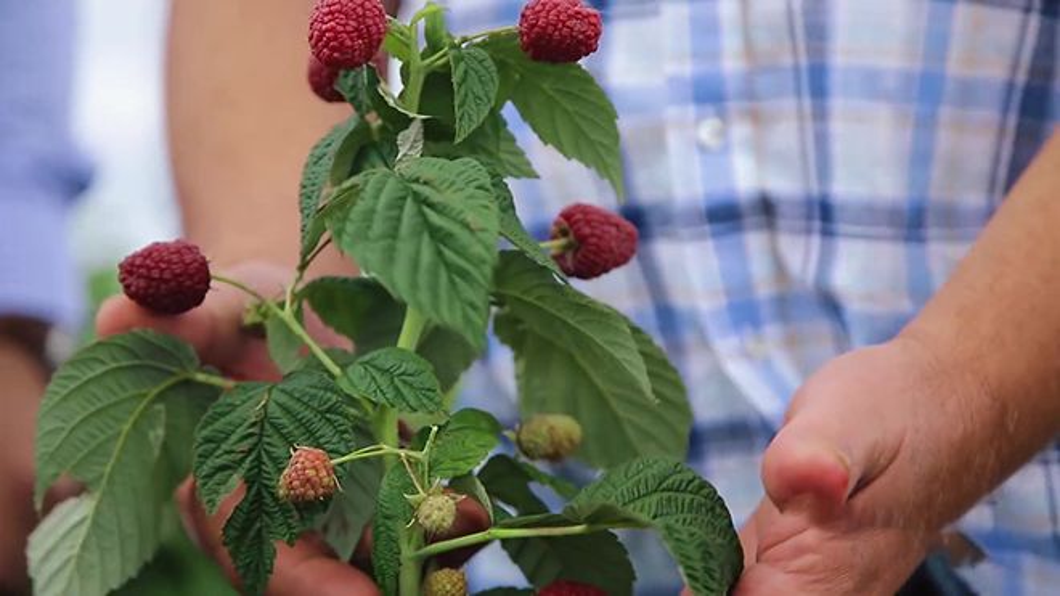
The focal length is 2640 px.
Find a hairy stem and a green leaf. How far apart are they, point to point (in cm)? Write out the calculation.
Hairy stem: pixel (503, 535), depth ≈ 64.1 cm
Green leaf: pixel (583, 367), depth ≈ 71.6 cm
Gap in the image plane ≈ 4.4 cm
Depth gap = 71.6 - 64.1 = 7.5 cm
Straight-line distance = √(gap in the image plane² + depth gap²) = √(4.4² + 7.5²) = 8.7 cm
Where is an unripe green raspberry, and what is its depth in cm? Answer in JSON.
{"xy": [550, 437], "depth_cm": 70.1}
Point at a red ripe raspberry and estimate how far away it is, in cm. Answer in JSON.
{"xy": [166, 277], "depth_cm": 68.8}
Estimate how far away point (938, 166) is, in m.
0.85
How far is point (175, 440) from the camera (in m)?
0.71
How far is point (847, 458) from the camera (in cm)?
64.4
